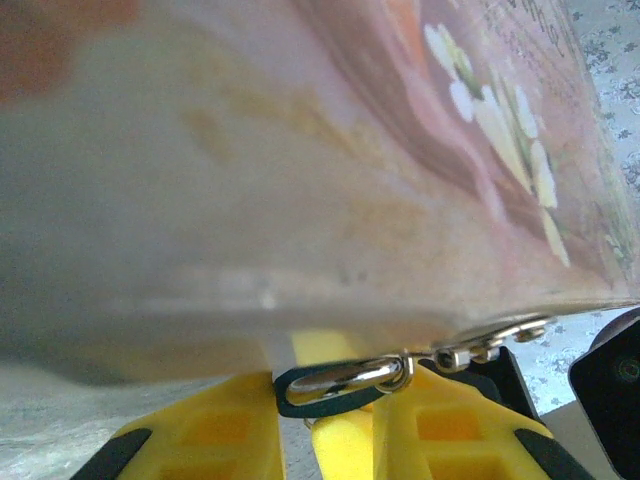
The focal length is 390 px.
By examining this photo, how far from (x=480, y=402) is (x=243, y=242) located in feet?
0.188

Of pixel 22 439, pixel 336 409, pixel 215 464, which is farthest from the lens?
pixel 22 439

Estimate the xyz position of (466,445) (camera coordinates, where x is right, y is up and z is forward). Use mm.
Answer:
(22, -32, 60)

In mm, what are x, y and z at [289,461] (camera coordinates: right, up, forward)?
(-21, -133, 235)

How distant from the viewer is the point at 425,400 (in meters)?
0.073

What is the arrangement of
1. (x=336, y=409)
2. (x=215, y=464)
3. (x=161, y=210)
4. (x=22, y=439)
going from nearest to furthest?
(x=161, y=210) → (x=215, y=464) → (x=336, y=409) → (x=22, y=439)

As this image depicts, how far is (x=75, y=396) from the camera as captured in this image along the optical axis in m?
0.140

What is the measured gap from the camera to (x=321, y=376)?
0.073m

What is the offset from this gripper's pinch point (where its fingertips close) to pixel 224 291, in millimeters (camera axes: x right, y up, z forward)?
(-10, 31, -58)

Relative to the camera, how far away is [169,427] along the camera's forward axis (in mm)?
66

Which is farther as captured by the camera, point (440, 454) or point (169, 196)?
point (440, 454)

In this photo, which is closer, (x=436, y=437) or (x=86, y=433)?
(x=436, y=437)

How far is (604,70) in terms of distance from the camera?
1.793ft

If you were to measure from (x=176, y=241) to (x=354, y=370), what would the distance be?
48 mm

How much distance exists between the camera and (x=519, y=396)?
0.516 ft

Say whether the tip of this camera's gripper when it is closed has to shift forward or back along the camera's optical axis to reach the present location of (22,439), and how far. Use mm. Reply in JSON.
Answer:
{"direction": "forward", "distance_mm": 35}

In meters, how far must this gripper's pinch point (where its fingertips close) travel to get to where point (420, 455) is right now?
0.037

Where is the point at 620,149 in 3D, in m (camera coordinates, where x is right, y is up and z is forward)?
(0.413, 0.127, 0.542)

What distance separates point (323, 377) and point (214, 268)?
0.046m

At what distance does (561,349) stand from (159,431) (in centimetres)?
67.7

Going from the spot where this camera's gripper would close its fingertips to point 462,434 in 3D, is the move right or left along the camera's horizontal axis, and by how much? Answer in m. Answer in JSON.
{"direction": "right", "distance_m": 0.024}

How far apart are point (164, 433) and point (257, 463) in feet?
0.052

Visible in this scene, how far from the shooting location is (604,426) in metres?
0.133

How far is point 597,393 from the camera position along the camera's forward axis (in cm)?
13.4

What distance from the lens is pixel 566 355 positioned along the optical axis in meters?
0.593

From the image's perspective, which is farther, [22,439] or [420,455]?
[22,439]

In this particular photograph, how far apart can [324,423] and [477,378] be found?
6.9 centimetres
